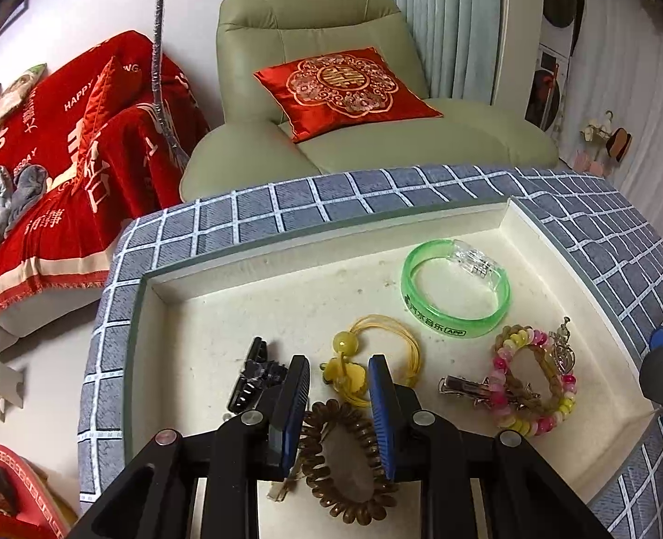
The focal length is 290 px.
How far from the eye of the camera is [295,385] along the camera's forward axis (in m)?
0.10

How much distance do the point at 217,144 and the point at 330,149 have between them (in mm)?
241

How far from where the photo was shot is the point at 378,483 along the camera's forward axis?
0.306 feet

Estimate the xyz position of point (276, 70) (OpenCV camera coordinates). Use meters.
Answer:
(-0.171, -0.610, 0.711)

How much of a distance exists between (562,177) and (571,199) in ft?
0.22

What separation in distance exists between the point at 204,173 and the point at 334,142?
0.29 m

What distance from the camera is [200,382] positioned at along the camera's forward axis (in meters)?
0.14

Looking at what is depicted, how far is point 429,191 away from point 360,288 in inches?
5.86

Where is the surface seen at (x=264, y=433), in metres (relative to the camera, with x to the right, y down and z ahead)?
(-0.020, 0.048, 0.073)

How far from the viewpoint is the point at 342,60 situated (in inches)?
27.57

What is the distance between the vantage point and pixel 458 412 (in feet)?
0.41

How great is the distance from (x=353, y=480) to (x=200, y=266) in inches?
5.95

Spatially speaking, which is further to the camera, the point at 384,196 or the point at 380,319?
the point at 384,196

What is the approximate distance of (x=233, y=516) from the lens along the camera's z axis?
4.0cm

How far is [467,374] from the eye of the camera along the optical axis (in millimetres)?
138

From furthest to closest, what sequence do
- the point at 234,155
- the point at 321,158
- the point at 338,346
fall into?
the point at 321,158
the point at 234,155
the point at 338,346

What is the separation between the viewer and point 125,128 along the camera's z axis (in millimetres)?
455

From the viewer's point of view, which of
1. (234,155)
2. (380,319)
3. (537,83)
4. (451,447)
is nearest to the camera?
(451,447)

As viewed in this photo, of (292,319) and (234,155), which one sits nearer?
(292,319)

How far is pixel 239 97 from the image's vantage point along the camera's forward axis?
78.5cm

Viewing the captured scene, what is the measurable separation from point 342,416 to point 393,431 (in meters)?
0.05

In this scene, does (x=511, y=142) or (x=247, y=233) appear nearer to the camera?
(x=247, y=233)

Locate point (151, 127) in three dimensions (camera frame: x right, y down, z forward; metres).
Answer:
(-0.414, -0.335, 0.508)
